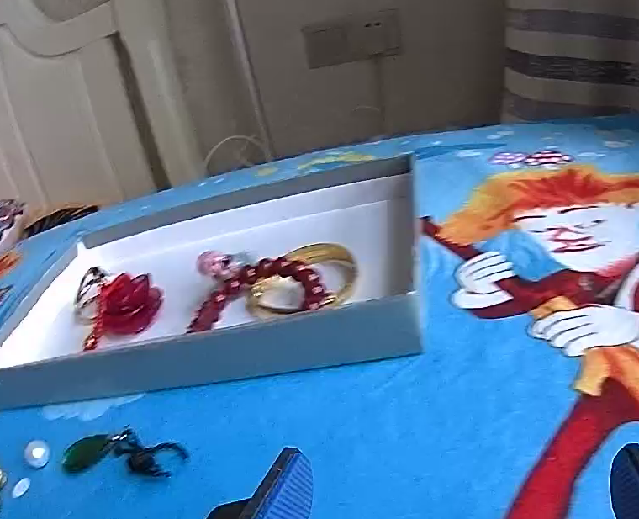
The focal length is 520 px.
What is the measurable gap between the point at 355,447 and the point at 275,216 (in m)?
0.226

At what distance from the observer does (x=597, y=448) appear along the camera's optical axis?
154 millimetres

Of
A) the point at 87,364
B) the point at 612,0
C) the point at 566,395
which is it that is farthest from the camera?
the point at 612,0

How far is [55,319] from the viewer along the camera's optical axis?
1.226 ft

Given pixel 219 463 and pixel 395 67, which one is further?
pixel 395 67

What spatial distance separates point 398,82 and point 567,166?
64.8 centimetres

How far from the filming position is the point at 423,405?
0.200 metres

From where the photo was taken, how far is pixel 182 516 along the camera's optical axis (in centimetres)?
18.7

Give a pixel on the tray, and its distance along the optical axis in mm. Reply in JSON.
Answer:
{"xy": [192, 373], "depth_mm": 247}

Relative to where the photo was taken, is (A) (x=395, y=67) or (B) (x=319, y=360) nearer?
(B) (x=319, y=360)

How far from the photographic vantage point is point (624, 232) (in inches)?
10.35

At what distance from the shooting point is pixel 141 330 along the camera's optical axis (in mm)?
312

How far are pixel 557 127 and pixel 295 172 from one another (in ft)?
0.801

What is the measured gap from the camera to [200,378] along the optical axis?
9.79 inches

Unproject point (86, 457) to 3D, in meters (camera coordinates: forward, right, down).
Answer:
(0.229, -0.123, 0.091)

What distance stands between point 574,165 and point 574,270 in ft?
0.492

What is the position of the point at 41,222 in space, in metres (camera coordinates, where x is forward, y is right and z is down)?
(1.053, -0.637, -0.100)

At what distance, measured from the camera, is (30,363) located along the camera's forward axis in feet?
0.863
